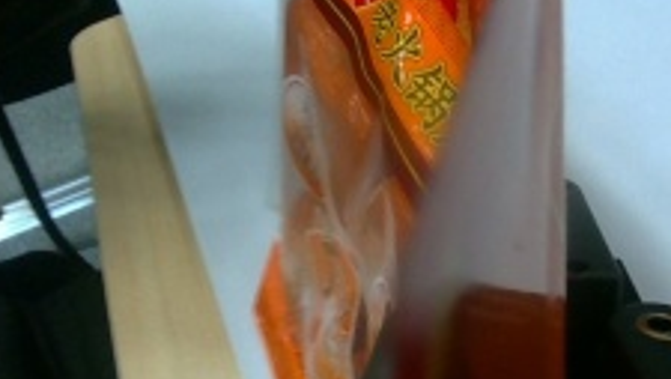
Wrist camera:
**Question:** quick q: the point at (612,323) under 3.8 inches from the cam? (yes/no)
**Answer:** yes

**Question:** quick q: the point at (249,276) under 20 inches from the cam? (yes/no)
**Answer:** yes

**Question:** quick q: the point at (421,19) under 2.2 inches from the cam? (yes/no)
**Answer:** no

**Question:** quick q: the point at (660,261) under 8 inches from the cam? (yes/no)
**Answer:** no

